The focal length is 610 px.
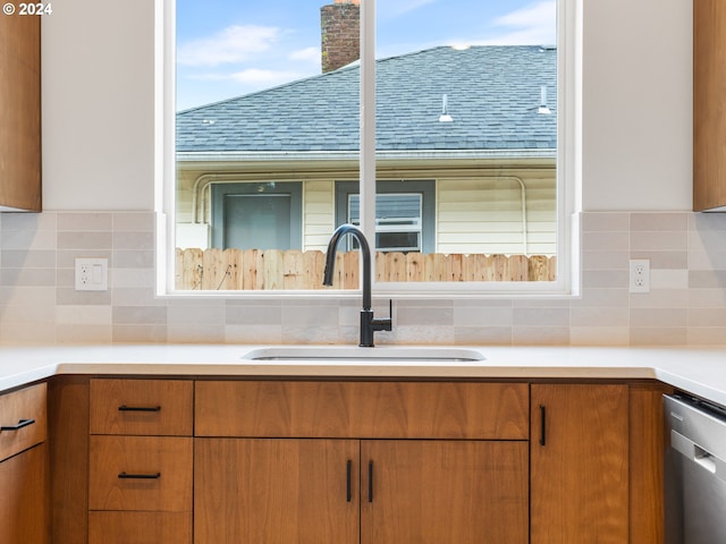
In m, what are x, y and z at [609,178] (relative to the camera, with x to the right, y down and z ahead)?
(0.84, -0.32, 2.07)

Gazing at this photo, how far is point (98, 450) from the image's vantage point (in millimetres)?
1610

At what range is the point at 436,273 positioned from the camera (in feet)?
7.24

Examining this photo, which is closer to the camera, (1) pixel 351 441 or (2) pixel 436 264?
(1) pixel 351 441

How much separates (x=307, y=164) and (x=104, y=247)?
771mm

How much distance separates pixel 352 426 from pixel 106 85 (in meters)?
1.47

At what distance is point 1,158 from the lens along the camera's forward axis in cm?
191

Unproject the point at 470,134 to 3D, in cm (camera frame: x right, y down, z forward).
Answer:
(39, -50, 221)

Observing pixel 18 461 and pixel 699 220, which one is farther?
pixel 699 220

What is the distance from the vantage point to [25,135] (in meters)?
2.03

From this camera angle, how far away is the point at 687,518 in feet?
4.58

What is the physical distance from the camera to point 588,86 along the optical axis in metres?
2.07

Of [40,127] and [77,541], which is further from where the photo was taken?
[40,127]

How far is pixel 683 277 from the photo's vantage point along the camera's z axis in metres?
2.06

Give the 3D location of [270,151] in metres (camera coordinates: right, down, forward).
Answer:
(-0.34, -0.44, 2.24)

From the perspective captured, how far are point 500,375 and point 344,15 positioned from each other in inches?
57.2

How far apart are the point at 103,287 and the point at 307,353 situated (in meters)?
0.76

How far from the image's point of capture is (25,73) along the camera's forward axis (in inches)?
80.0

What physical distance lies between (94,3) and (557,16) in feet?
5.34

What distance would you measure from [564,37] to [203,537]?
1988mm

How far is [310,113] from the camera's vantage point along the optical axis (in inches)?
88.3
